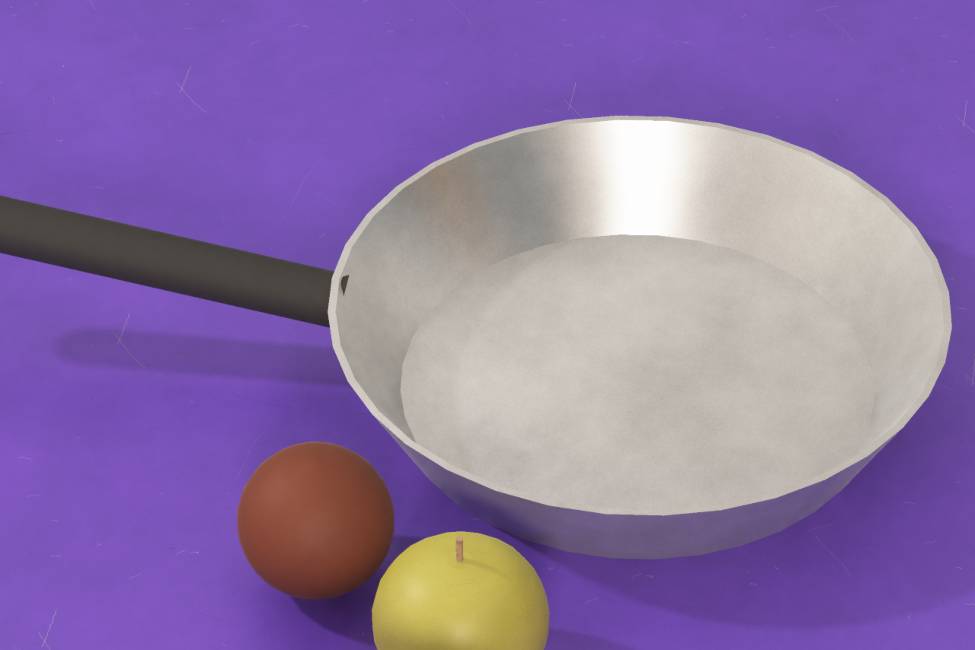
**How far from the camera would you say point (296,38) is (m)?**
approx. 1.6 metres

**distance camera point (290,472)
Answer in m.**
approx. 1.3 metres

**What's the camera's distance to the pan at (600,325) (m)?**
approx. 1.4 metres

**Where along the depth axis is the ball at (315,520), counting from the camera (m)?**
approx. 1.3 metres

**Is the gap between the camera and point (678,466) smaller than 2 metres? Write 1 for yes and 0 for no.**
1

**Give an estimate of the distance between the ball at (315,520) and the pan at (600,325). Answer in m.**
approx. 0.2 metres

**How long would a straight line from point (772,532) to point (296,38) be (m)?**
approx. 0.4 metres

